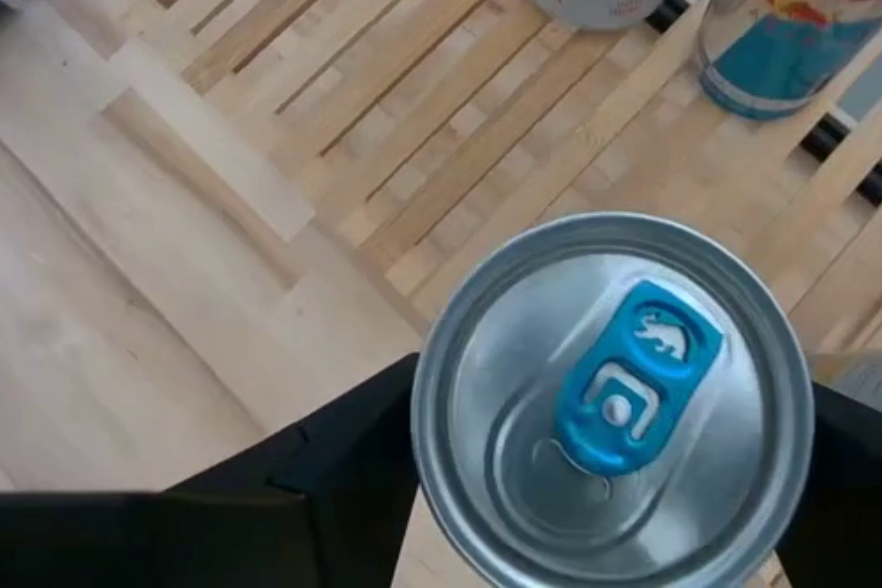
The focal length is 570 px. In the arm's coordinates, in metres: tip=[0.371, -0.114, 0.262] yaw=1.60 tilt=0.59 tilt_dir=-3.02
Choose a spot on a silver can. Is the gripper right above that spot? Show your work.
Silver can: at (612, 412)
Where the gripper would land: (583, 372)
Offset right in the picture ≈ 0.003 m
Offset up in the picture ≈ -0.007 m
Picture right, in the arm's axes = (cos(yaw), sin(yaw)) = (cos(1.60), sin(1.60)) = (-0.029, 1.000)
Picture up, in the arm's axes = (-sin(yaw), cos(yaw)) = (-1.000, -0.029)
Move = offset right × picture right + offset up × picture up = 0.003 × (-0.029, 1.000) + (-0.007) × (-1.000, -0.029) = (0.007, 0.003) m
Target = tip + move = (0.371, -0.114) + (0.007, 0.003) = (0.378, -0.111) m
Length of the move = √(0.007² + 0.003²) = 0.008 m
Lined up (within 0.02 m)? 0.008 < 0.02, so yes
